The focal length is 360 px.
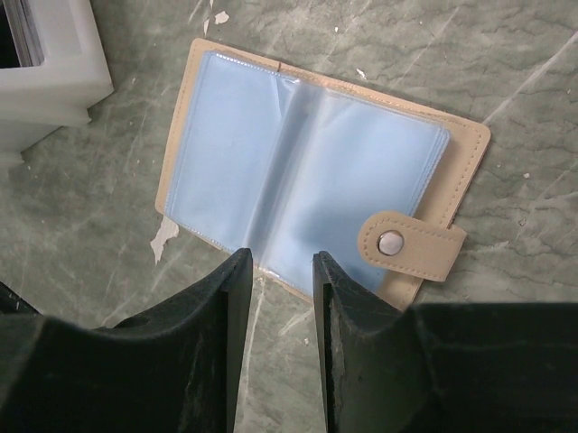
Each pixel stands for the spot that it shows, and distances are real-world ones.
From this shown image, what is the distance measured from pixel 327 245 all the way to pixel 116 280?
16.9cm

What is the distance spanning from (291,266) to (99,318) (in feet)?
0.58

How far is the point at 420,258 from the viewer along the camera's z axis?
5.55 inches

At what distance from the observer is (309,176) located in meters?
0.17

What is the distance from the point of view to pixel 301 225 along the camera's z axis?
171mm

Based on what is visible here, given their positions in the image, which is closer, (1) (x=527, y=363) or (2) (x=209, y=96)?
(1) (x=527, y=363)

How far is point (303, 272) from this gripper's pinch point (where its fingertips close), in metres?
0.03

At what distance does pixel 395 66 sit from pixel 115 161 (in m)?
0.19

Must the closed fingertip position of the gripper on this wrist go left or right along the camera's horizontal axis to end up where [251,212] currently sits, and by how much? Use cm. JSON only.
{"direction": "left", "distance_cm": 2.0}

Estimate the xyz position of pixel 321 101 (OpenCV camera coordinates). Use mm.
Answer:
(12, -52, 162)

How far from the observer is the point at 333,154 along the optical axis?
0.527ft

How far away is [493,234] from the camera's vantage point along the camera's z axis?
0.14 metres

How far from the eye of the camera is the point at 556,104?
0.428 feet

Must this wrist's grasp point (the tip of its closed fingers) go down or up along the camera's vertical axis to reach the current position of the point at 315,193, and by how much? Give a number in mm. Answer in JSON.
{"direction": "up", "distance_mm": 26}

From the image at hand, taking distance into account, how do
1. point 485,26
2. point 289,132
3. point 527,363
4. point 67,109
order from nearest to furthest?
point 527,363
point 485,26
point 289,132
point 67,109

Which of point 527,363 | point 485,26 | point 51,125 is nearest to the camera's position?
point 527,363

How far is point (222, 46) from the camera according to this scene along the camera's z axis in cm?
19.0

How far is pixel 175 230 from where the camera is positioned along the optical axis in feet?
0.72

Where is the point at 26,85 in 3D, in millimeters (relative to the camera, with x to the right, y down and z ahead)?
(-149, -71, 194)

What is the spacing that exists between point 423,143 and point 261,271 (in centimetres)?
10.3

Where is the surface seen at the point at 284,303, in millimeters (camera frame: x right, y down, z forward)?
(-6, 48, 191)

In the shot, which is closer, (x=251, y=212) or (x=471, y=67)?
(x=471, y=67)

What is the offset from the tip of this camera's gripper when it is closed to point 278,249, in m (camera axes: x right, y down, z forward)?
(-0.006, 0.001, 0.029)

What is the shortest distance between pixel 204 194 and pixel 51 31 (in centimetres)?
13.6

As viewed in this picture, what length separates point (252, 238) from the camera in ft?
0.60

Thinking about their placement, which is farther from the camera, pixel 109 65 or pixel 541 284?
pixel 109 65

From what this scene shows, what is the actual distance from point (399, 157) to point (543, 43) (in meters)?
0.07
